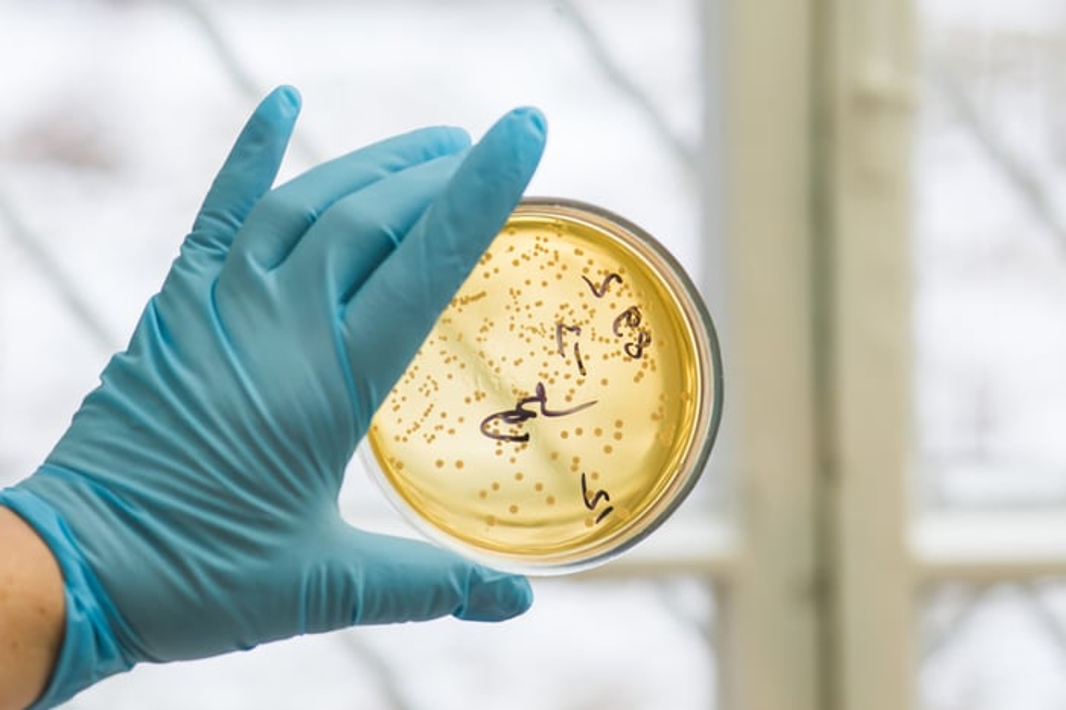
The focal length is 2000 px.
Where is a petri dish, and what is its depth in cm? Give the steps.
Position in the image: (555, 396)
Edge pixels: (460, 552), (652, 238)
Size in the image = sqrt((652 - 460)^2 + (552 - 238)^2) = 368 px
True size ≈ 9.0 cm
Depth = focal length * true size / size in the image = 2000 * 9.0 / 368 = 48.9 cm
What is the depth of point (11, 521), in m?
0.487
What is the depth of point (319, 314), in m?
0.488
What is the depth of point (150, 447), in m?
0.495
